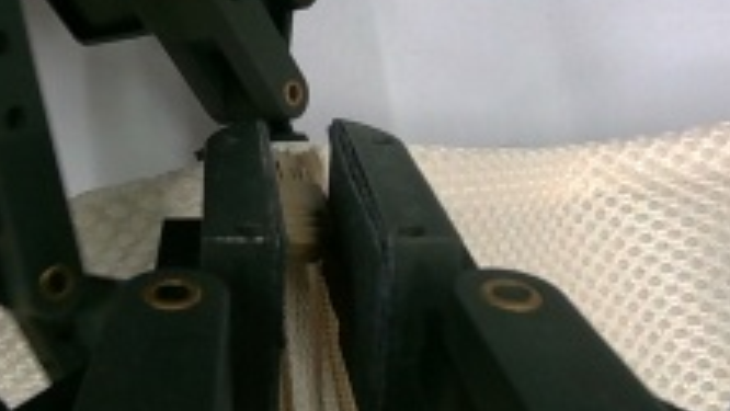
Tell which is farther away: the surface at <609, 320> or the surface at <254, 402>. Return JSON.

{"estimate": "surface at <609, 320>"}

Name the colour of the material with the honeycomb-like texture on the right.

It is cream.

As seen in the photo, which lies farther from the camera: the surface at <271, 77> or the surface at <327, 258>? Return JSON.

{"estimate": "surface at <271, 77>"}

How far into the scene is the surface at <350, 162>, counting from the camera (mm)? Return JSON.

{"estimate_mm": 93}

ok so the spot at <314, 396> and the surface at <221, 64>, which one is further away from the camera in this shot
Return JSON.

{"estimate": "surface at <221, 64>"}

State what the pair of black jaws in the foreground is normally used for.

They are normally used for gripping and holding objects.

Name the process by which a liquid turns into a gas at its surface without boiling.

The process is called evaporation.

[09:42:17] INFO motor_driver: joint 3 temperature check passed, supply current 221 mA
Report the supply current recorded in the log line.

The supply current recorded is 221 mA.

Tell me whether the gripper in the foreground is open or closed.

Slightly open

